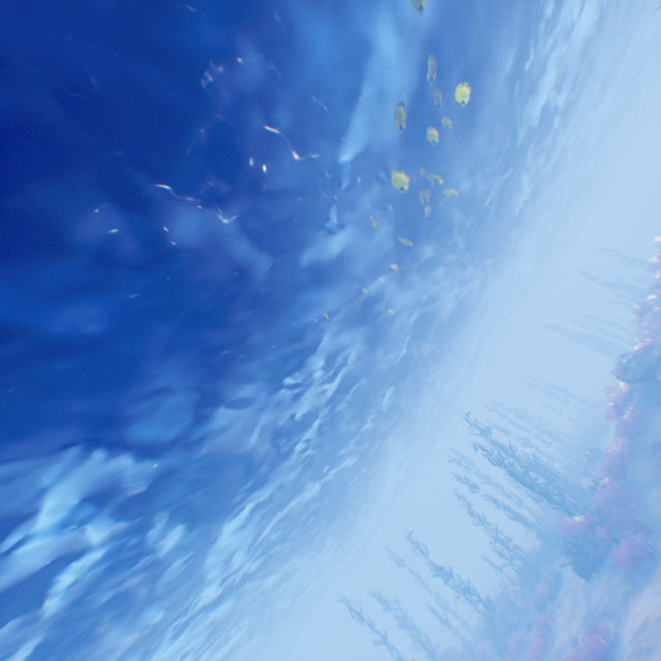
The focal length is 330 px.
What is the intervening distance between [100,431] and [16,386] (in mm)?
2158

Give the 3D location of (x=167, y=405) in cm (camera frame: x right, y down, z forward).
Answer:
(-425, 196, 864)

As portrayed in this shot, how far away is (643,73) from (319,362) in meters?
45.6

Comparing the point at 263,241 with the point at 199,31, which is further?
the point at 263,241

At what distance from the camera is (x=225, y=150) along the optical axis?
6.54m

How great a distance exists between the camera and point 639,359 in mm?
15250

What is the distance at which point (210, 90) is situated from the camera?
5840mm

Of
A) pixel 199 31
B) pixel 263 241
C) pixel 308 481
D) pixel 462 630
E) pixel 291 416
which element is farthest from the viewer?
pixel 462 630

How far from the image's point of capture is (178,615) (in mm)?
15180

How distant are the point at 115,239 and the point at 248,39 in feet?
14.0

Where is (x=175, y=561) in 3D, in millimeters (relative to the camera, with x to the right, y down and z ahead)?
(-5967, 8861, 12688)

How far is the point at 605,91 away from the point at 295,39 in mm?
31543

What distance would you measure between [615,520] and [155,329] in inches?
738

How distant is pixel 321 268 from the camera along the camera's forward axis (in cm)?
1055

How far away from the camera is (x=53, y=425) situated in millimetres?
6688

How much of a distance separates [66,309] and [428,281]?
1560cm

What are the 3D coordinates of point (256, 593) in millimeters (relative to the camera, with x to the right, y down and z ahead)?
(-5013, 17845, 22438)

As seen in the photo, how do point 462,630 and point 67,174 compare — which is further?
point 462,630

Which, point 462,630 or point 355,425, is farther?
point 462,630

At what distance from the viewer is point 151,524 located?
1053 centimetres

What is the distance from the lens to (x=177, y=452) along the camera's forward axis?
9797 mm

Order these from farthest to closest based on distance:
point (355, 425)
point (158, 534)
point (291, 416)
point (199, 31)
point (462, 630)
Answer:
point (462, 630) → point (355, 425) → point (291, 416) → point (158, 534) → point (199, 31)

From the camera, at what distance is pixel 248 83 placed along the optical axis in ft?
20.5
